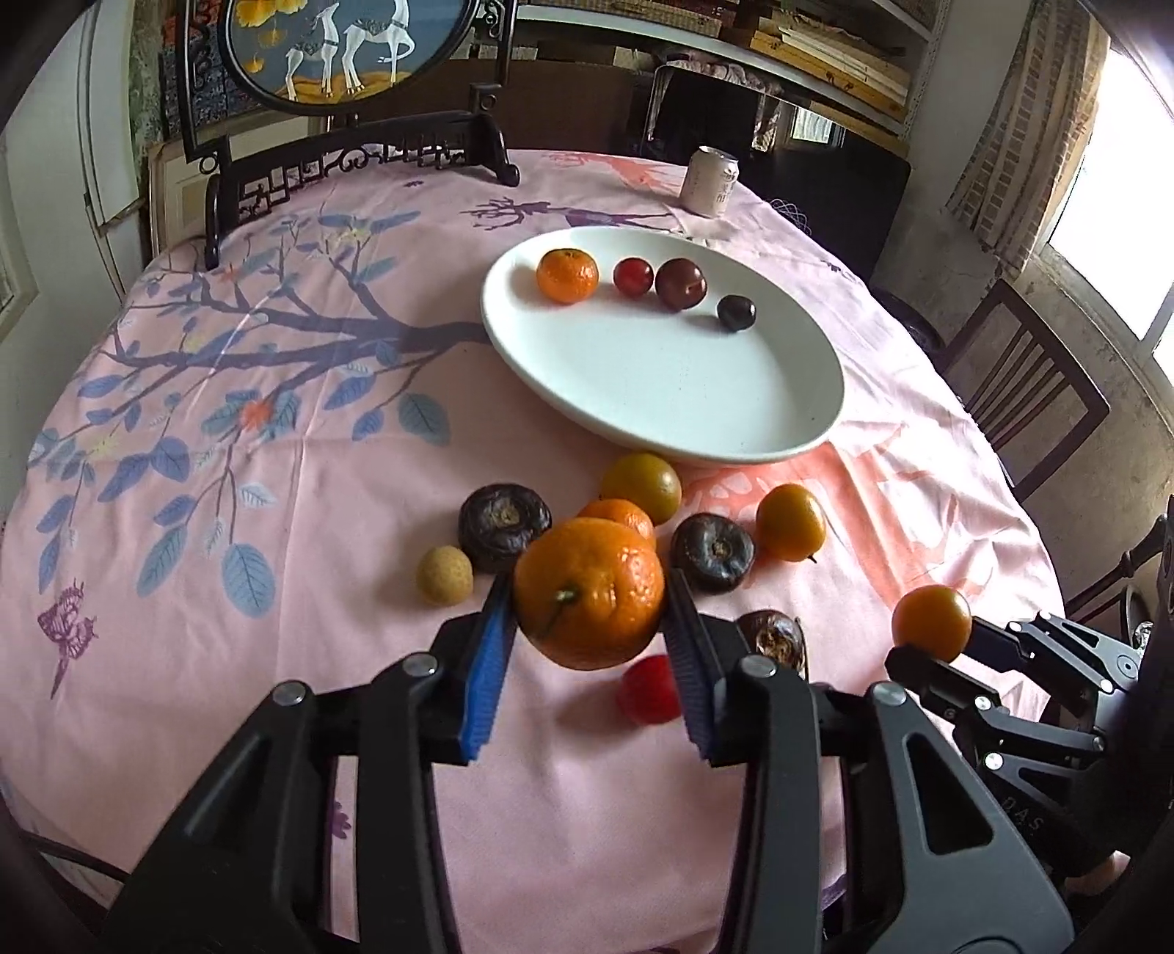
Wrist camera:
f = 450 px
breadth of the mandarin (centimetres) = 3
the mandarin depth (from camera) (centimetres) = 10
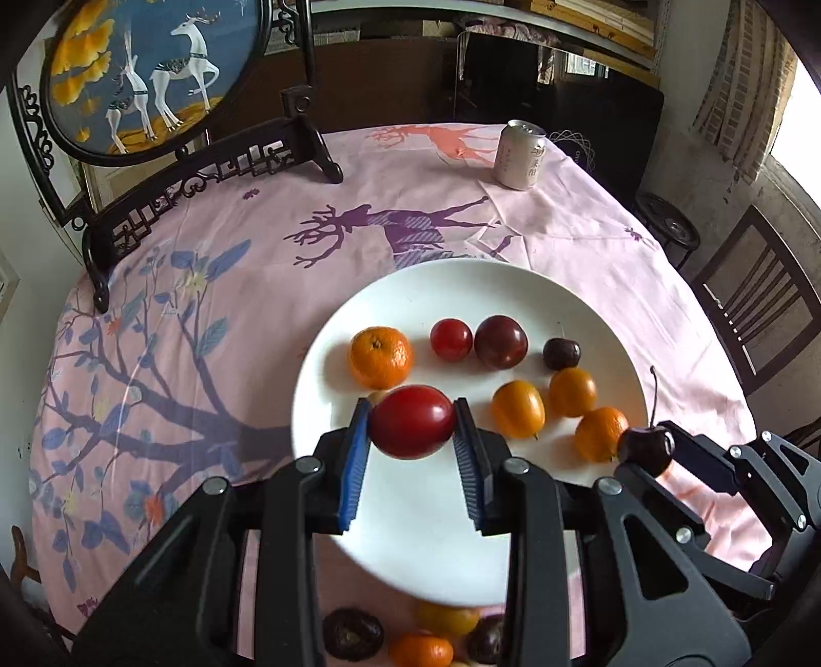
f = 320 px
breadth of the dark plum (centimetres) = 4
the pink tablecloth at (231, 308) depth (from camera) (centimetres) = 26
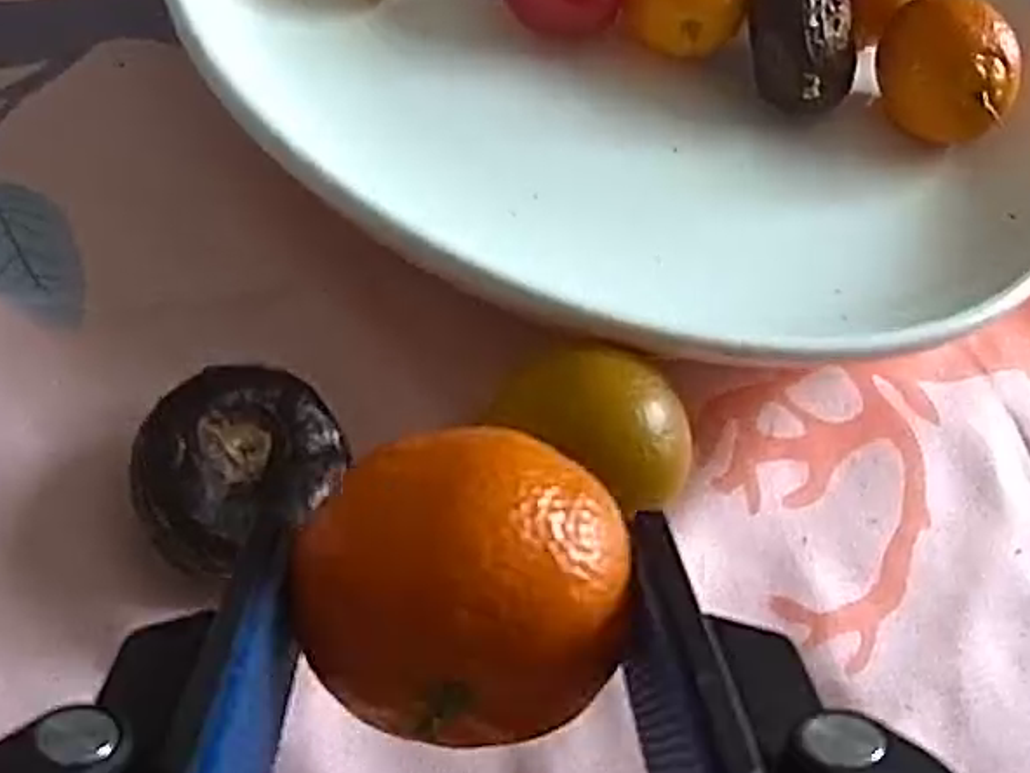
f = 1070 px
breadth of the orange mandarin (centimetres) = 3
the orange mandarin depth (from camera) (centimetres) = 10
